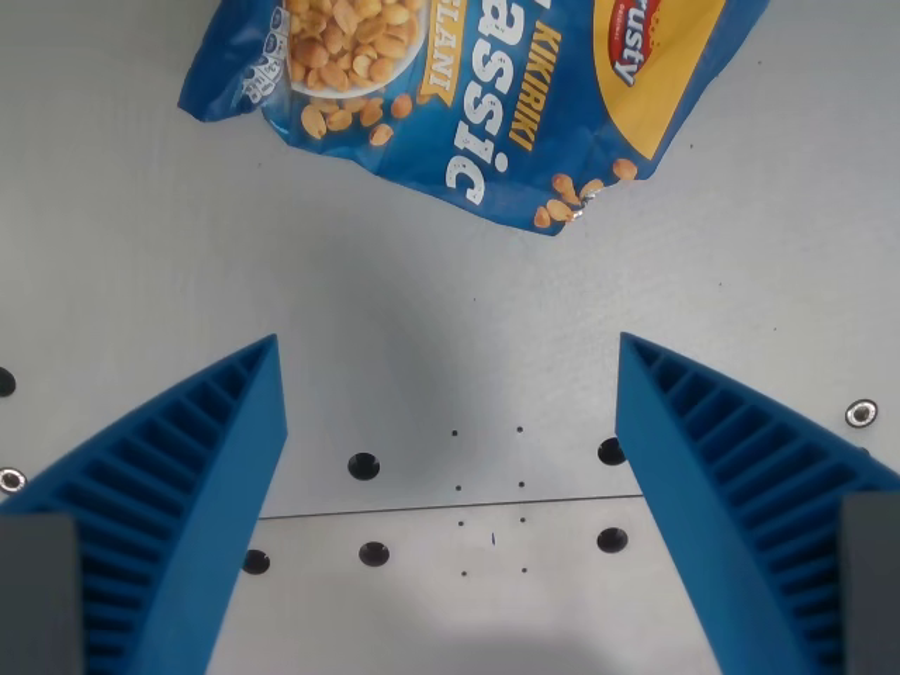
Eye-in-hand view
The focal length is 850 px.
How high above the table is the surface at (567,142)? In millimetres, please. around 29mm
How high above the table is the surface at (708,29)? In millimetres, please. around 36mm
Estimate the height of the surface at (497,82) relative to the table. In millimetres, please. around 16mm
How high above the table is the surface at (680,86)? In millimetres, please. around 37mm
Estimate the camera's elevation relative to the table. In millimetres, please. around 407mm
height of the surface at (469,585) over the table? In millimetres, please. around 0mm
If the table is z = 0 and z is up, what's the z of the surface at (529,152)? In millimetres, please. around 25mm
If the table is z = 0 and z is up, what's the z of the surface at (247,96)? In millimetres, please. around 30mm
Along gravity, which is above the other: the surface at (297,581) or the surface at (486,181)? the surface at (486,181)
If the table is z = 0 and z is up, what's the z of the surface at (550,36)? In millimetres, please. around 20mm
